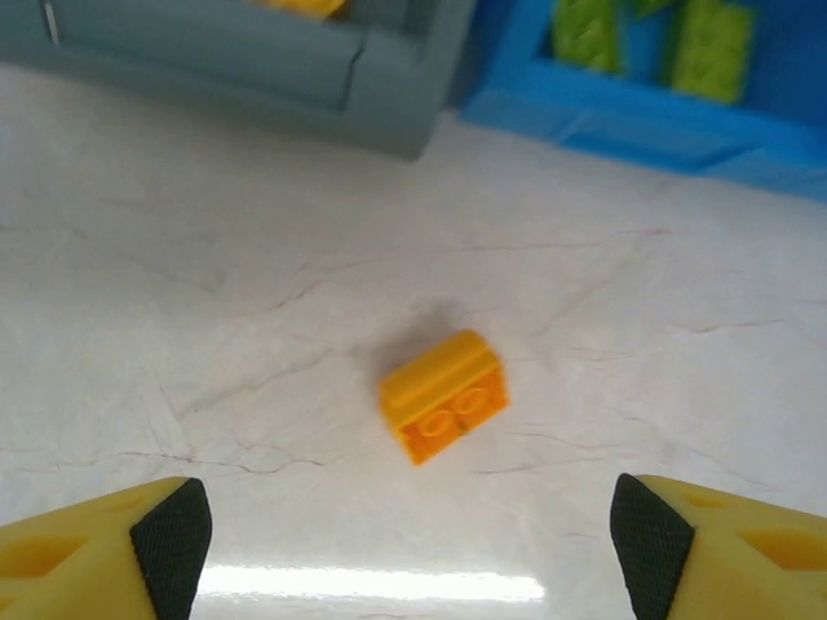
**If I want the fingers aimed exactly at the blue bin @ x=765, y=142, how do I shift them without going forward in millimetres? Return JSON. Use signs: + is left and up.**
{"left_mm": -139, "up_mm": 46}

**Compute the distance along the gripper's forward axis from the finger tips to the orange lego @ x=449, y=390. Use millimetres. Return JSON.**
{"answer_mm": 86}

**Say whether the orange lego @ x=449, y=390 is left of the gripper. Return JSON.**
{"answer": false}

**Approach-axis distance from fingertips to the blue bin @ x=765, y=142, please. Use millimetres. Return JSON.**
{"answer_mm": 135}

